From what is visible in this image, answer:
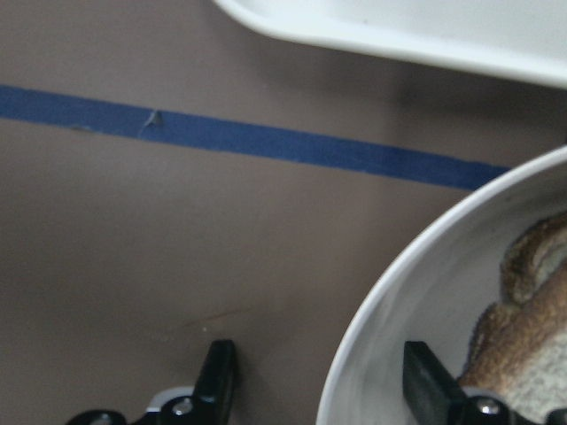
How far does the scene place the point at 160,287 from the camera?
0.137 m

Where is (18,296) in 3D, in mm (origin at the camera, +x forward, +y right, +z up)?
(134, -88, -28)

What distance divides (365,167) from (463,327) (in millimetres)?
66

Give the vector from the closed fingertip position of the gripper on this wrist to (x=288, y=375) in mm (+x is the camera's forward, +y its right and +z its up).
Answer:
(-13, -11, -1)

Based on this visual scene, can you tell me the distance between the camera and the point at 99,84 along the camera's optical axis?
0.399ft

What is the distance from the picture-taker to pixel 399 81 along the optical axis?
0.420 ft

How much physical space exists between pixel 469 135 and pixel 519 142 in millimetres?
18

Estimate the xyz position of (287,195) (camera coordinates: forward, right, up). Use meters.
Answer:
(0.133, 0.000, 0.005)

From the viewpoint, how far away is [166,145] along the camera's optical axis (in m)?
0.127

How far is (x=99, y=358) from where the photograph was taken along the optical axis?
0.461ft

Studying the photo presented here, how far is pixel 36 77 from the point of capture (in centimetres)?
12.0

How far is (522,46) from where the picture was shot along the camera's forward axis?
12.7 cm

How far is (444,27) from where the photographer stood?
12.4 cm

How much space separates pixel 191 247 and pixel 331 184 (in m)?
0.050

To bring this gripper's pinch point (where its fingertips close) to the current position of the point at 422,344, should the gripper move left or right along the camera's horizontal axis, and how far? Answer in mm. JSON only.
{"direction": "right", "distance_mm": 36}

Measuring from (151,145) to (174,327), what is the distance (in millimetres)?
62

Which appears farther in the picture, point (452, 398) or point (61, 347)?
point (61, 347)

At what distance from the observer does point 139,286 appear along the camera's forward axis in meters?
0.136

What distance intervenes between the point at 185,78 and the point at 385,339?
0.353ft

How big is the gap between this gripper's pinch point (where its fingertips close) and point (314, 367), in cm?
1.3

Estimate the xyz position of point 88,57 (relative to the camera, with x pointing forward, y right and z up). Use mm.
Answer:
(120, -58, 45)

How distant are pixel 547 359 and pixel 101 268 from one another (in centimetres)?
14.6

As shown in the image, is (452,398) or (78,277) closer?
(452,398)
